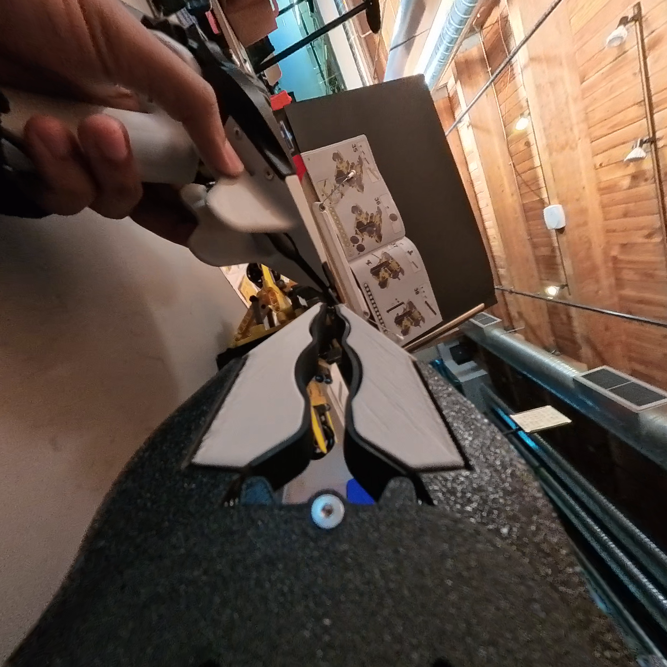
For this image, determine the depth of the spot at 654,296.
(A) 270 centimeters
(B) 128 centimeters
Answer:
(A) 270 centimeters
Find the distance between the spot at 570,257 and the camera.
(A) 302 centimeters
(B) 170 centimeters
Answer:
(A) 302 centimeters
Give the depth of the spot at 46,448 relative to the camera.
(A) 37 centimeters
(B) 21 centimeters
(C) 12 centimeters
Answer:
(C) 12 centimeters
Can you tell how far the spot at 293,316 is from the camera?
(A) 13 centimeters
(B) 27 centimeters
Answer:
(B) 27 centimeters
Estimate depth: the spot at 479,62.
(A) 186 centimeters
(B) 97 centimeters
(C) 51 centimeters
(D) 357 centimeters
Answer:
(D) 357 centimeters
If I drew a straight line from the spot at 570,257 to the spot at 46,448, how long would it be?
(A) 405 centimeters
(B) 612 centimeters
Answer:
(A) 405 centimeters
